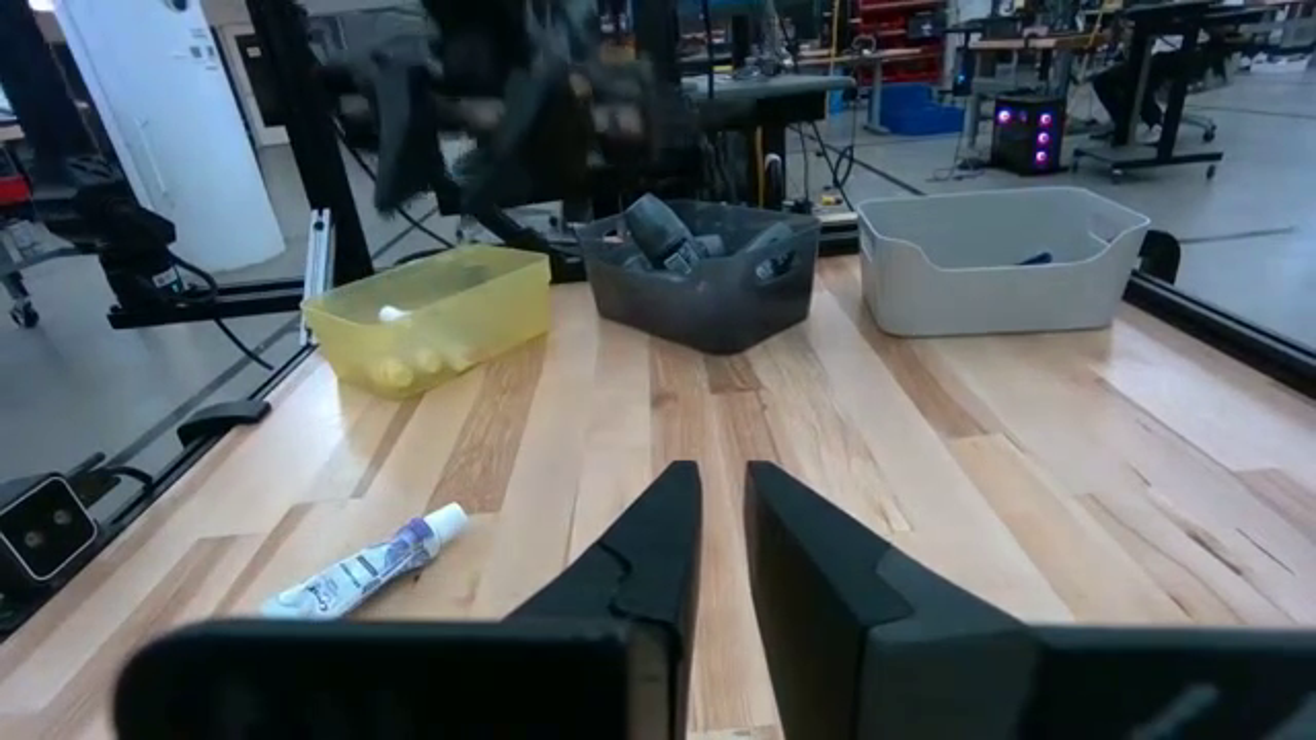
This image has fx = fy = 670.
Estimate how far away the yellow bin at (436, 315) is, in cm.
55.4
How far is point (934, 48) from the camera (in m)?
4.934
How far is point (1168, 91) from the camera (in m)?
4.063
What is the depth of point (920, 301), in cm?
51.5
